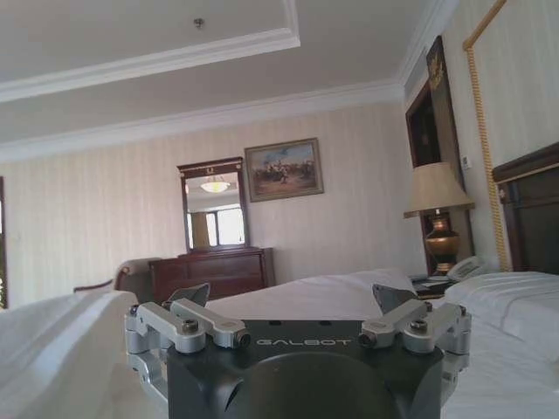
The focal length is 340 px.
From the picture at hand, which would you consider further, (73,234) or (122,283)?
(73,234)

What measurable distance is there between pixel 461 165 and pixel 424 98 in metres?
0.887

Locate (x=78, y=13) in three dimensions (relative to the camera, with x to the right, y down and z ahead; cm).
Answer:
(-128.3, -128.9, 219.8)

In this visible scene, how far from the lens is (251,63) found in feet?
9.394

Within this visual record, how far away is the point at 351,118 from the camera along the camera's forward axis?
3498mm

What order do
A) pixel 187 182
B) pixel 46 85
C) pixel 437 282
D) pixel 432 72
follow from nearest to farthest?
pixel 437 282 → pixel 432 72 → pixel 46 85 → pixel 187 182

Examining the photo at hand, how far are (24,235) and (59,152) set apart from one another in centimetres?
103.0

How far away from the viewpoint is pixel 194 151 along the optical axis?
12.151ft

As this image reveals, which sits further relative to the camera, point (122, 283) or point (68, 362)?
point (122, 283)

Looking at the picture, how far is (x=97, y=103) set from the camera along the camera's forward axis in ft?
10.589

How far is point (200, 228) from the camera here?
3604 mm

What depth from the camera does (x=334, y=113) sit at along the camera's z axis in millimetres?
3526

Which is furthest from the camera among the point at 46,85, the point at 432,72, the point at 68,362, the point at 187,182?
the point at 187,182

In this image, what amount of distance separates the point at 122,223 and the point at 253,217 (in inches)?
57.67

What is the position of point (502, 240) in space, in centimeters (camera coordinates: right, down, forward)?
(119.9, 15.0, 180.4)

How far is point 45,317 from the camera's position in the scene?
0.447 meters

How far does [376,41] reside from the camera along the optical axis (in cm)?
275.1

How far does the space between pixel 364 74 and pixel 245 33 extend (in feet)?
4.177

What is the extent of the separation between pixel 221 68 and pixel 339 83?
120.1 centimetres

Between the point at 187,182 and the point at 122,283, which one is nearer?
the point at 122,283

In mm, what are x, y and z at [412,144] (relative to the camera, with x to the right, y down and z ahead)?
(1299, -646, 3257)

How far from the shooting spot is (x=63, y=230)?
12.568 ft

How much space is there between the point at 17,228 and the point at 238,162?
2690 mm
